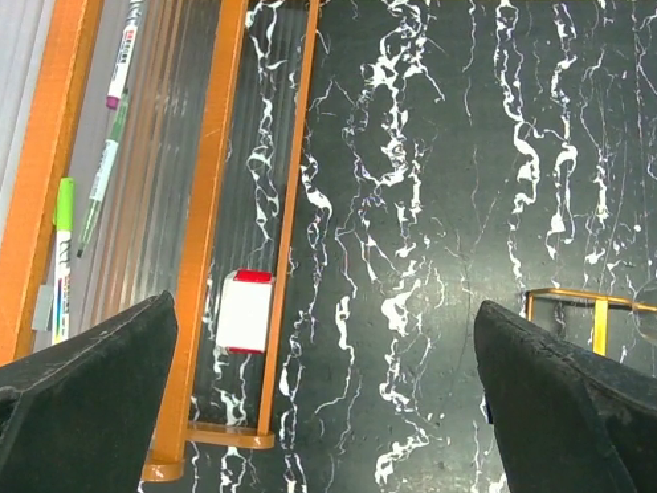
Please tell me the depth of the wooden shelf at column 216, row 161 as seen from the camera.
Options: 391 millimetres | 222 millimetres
391 millimetres
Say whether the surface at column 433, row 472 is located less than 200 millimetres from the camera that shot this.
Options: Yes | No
No
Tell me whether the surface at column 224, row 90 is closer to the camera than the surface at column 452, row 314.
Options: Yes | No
Yes
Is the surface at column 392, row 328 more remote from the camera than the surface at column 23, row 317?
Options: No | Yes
Yes
